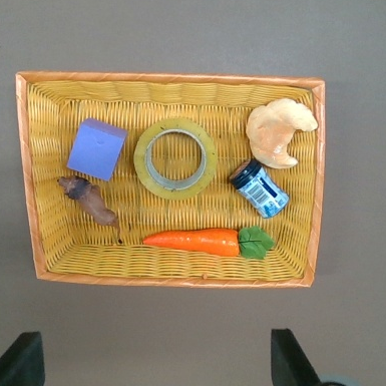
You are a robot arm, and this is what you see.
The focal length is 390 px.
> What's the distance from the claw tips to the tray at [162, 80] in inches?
It's 15.1 inches.
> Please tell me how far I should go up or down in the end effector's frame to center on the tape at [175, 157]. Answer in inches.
Looks like 2.6 inches up.
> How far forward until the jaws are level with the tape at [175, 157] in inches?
16.5 inches more.
